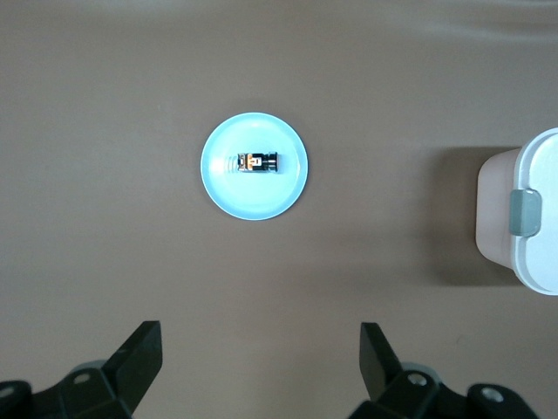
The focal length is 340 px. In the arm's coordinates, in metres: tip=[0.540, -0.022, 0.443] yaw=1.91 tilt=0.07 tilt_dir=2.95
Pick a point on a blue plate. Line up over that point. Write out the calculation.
Blue plate: pixel (253, 196)
Where the gripper would land: (268, 240)
Gap right in the image ≈ -0.026 m
Gap up in the image ≈ 0.078 m
Image right, in the arm's axes = (cos(yaw), sin(yaw)) = (cos(1.91), sin(1.91)) = (-0.333, 0.943)
Image up, in the arm's axes = (-sin(yaw), cos(yaw)) = (-0.943, -0.333)
Move = gap right × image right + gap up × image up = -0.026 × (-0.333, 0.943) + 0.078 × (-0.943, -0.333) = (-0.065, -0.050) m
Goal = tip + move = (0.540, -0.022) + (-0.065, -0.050) = (0.475, -0.072) m
Length of the move = √((-0.065)² + (-0.050)²) = 0.082 m
Lined up before moving (within 0.02 m)? 0.082 ≥ 0.02, so no
